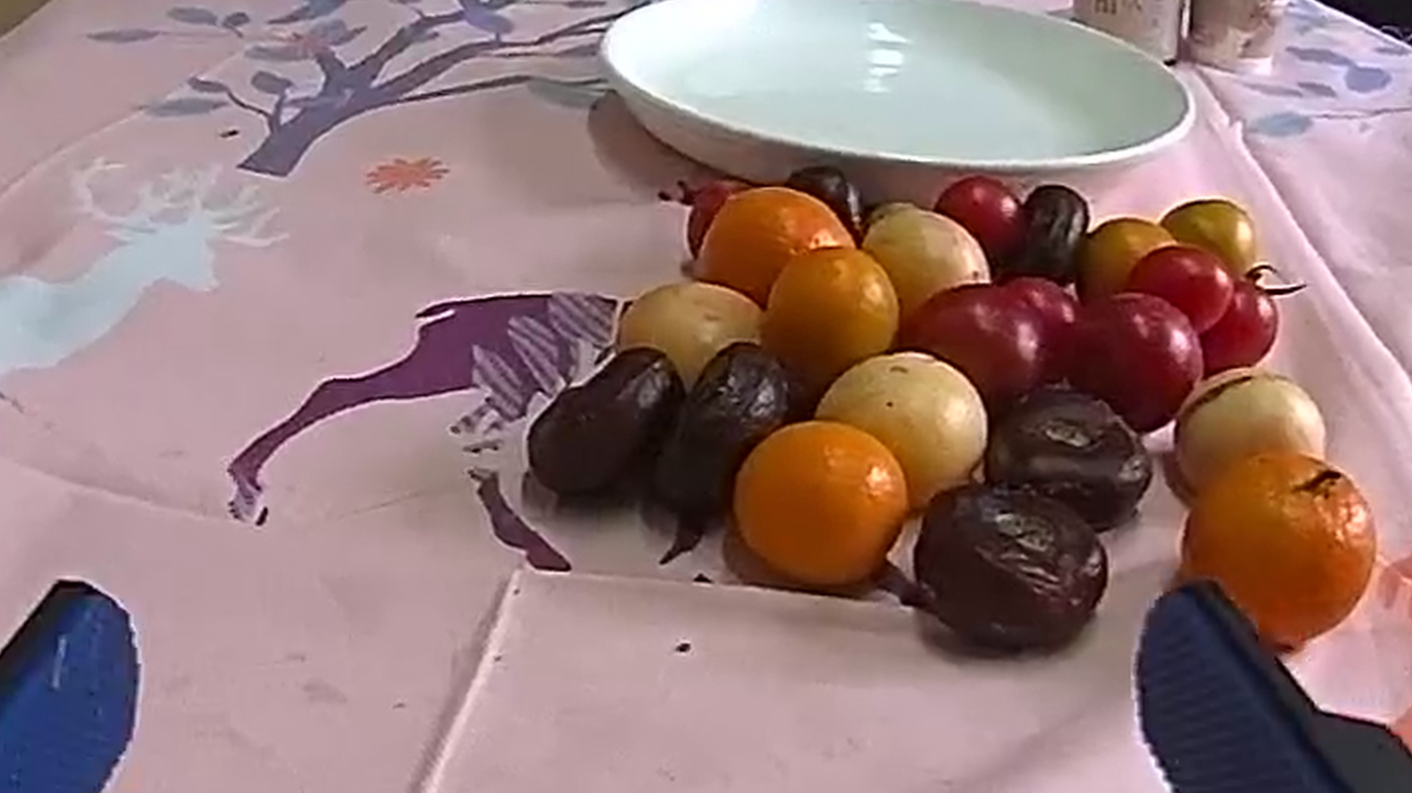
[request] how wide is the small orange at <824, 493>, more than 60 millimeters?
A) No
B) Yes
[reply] A
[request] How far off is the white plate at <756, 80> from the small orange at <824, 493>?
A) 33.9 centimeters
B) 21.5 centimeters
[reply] A
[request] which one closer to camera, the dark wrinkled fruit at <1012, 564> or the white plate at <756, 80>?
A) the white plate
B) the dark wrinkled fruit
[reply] B
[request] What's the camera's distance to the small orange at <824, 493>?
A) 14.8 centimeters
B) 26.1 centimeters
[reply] B
